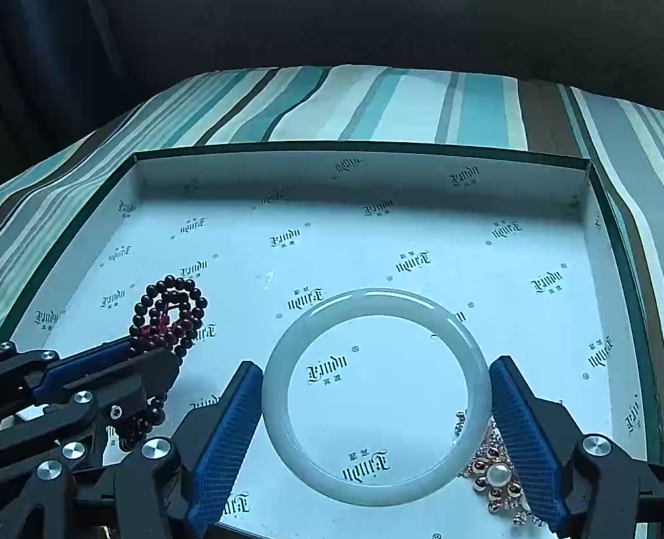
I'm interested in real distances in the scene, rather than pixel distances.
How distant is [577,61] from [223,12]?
656mm

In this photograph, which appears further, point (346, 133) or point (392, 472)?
point (346, 133)

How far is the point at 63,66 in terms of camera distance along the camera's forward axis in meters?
0.612

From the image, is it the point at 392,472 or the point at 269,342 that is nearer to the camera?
the point at 392,472

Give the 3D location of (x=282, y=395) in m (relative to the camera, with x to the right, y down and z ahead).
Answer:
(-0.015, 0.038, 0.116)

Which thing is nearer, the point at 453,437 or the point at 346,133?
the point at 453,437

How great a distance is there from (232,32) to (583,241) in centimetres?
74.6

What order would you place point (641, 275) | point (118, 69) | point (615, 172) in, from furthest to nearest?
point (118, 69)
point (615, 172)
point (641, 275)

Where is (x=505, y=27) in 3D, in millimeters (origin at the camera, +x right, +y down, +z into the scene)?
(271, -396, 521)

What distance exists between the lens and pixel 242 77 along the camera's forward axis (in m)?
0.499

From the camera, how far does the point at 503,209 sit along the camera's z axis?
0.226m

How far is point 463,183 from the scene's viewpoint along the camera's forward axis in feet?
0.763

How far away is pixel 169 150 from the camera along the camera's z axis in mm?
280

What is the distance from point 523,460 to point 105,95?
975 mm

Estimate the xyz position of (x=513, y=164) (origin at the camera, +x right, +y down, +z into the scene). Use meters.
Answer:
(0.105, -0.062, 0.213)

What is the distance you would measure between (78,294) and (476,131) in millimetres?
328

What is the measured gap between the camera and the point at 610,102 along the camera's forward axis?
0.342m

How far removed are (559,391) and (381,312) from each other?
0.096m

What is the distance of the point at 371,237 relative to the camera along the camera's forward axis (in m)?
0.229

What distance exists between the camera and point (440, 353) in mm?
174

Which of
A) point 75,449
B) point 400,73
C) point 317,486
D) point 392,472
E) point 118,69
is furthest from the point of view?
point 118,69

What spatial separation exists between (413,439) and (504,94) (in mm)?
353

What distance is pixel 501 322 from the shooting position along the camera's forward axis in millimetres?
178
